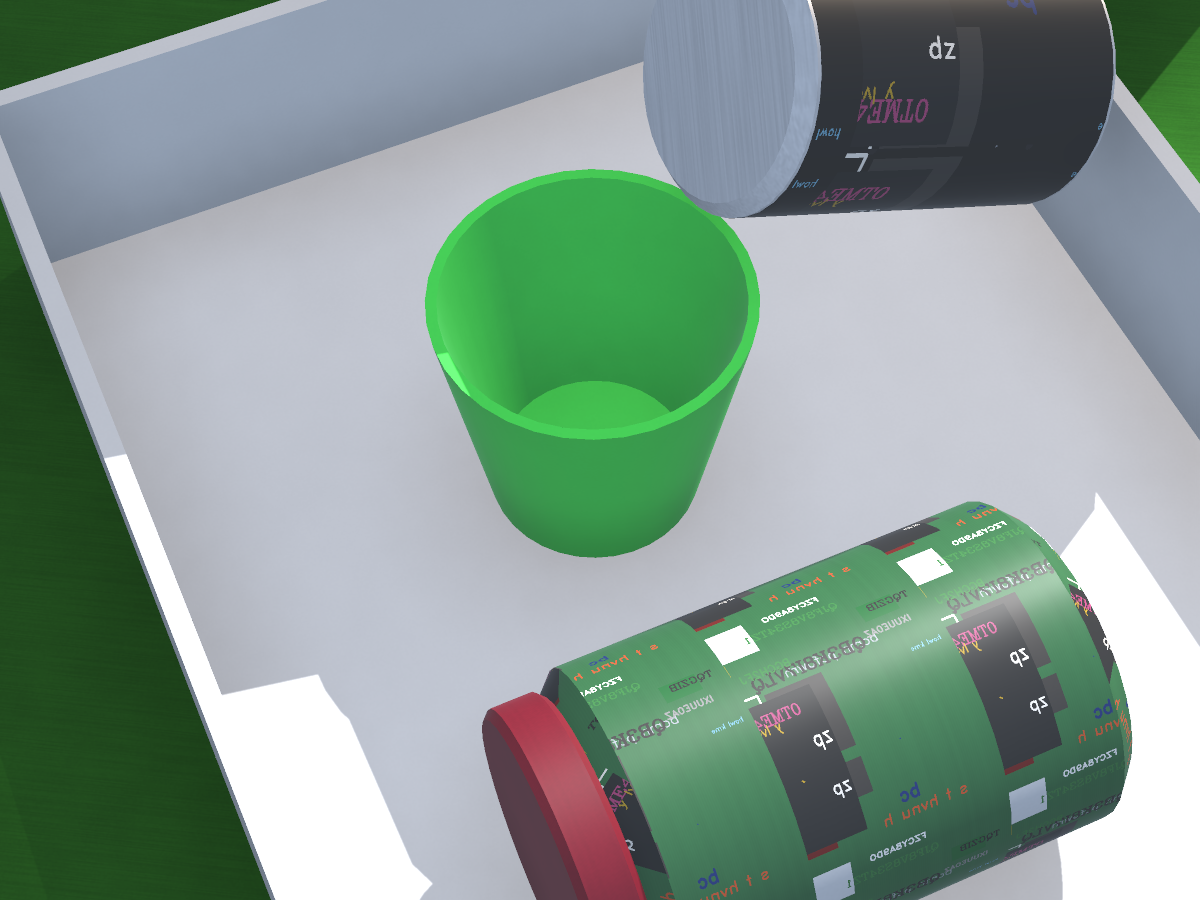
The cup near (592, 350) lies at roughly 649 millimeters from the camera.
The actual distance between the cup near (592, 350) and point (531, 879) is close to 162 millimeters.
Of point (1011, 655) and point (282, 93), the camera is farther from point (282, 93).
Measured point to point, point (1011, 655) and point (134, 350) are 290 millimeters apart.
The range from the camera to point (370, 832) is 586 millimeters.
